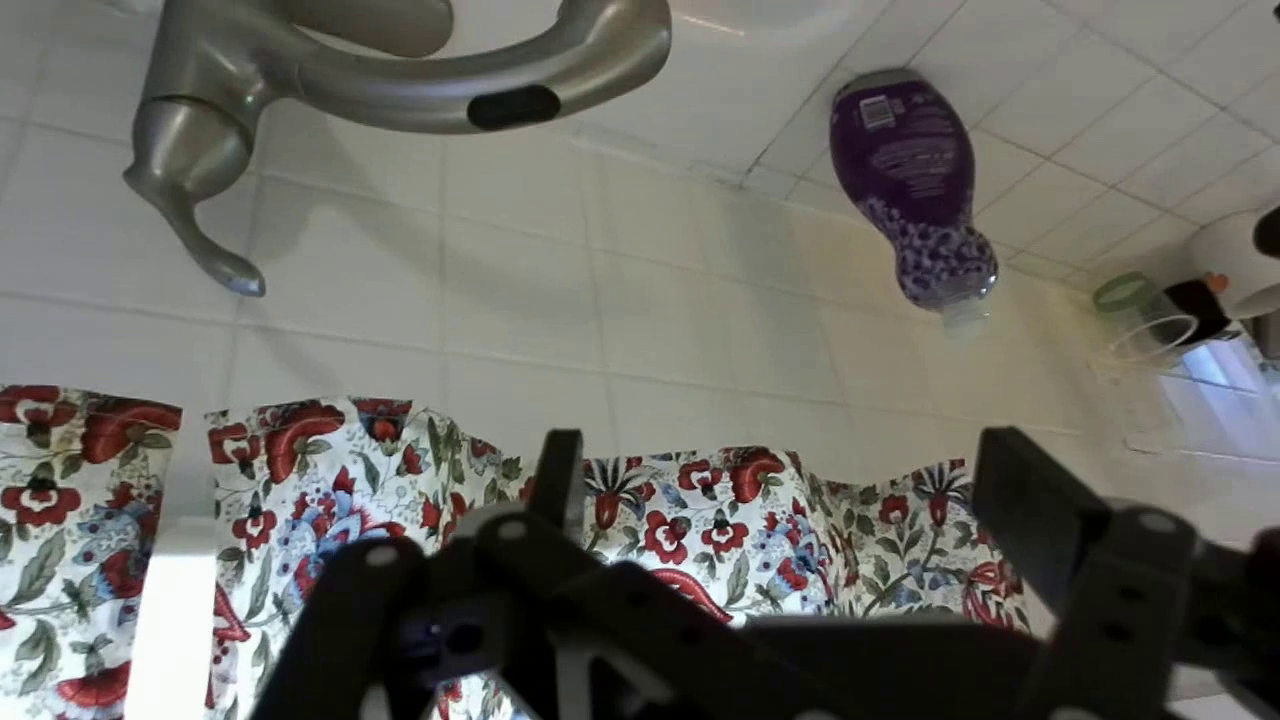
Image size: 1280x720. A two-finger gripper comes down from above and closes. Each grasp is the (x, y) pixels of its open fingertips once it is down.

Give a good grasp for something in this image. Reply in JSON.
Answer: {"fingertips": [[889, 294], [994, 233]]}

